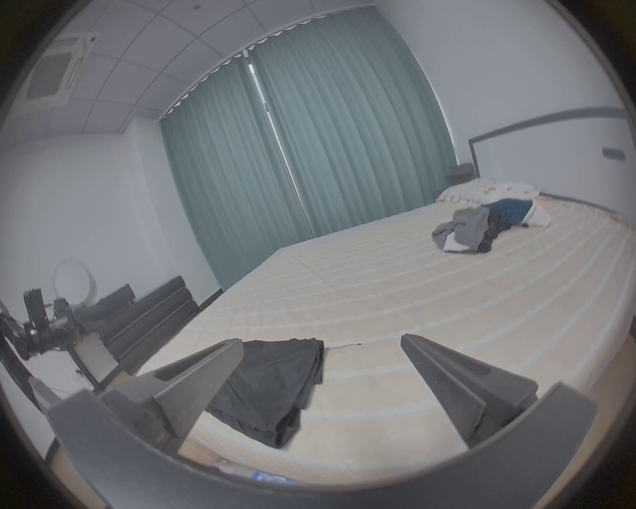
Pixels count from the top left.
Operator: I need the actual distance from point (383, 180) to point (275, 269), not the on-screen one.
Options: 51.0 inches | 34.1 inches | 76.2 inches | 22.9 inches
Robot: 51.0 inches
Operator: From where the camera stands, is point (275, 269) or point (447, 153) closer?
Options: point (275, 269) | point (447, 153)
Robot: point (275, 269)
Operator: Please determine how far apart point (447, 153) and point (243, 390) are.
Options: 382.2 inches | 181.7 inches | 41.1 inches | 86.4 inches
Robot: 86.4 inches
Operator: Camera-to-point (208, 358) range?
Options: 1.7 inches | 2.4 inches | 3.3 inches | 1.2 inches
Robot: 2.4 inches
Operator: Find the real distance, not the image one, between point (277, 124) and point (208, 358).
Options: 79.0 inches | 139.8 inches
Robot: 79.0 inches
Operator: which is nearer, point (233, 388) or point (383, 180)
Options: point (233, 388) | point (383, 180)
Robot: point (233, 388)
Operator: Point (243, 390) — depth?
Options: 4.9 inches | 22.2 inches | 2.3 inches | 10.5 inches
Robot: 10.5 inches
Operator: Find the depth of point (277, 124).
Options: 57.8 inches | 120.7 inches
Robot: 57.8 inches
